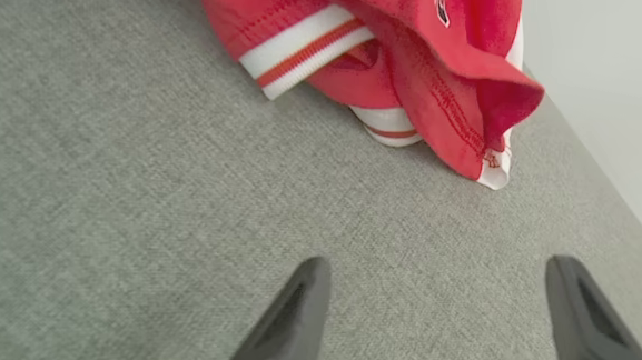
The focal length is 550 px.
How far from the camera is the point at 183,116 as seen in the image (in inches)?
6.18

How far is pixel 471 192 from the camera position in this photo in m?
0.221

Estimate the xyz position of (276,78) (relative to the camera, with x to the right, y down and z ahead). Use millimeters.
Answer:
(-12, -28, 162)

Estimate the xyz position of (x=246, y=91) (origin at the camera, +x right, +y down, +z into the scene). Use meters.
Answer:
(-0.022, -0.026, 0.173)

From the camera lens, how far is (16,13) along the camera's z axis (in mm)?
144

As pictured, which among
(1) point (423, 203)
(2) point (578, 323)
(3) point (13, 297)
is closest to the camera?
(2) point (578, 323)

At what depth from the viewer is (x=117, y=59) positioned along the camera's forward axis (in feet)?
0.504

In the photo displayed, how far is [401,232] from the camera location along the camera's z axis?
184 mm

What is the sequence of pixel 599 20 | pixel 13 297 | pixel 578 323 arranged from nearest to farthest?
pixel 578 323 → pixel 13 297 → pixel 599 20

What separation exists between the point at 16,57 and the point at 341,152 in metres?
0.090

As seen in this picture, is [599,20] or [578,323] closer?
[578,323]

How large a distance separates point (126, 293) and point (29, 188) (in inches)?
1.17

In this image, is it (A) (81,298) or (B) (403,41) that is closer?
(A) (81,298)

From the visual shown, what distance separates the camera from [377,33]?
16.0 centimetres

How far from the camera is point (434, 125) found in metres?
0.186

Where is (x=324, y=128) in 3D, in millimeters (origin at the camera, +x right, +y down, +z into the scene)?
(1, -17, 185)

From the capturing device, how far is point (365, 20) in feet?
0.517

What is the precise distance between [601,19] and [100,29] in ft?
1.654

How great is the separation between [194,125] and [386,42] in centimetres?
5.9

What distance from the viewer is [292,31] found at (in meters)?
0.153

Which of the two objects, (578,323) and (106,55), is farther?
(106,55)

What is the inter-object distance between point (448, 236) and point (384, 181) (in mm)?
33

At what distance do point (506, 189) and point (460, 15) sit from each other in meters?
0.080
